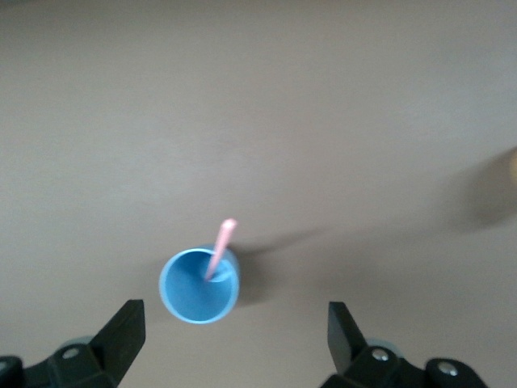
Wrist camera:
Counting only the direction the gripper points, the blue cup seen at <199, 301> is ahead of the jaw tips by 194 millimeters.
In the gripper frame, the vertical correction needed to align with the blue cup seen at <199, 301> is 87 millimeters down.
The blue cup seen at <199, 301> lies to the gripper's left.
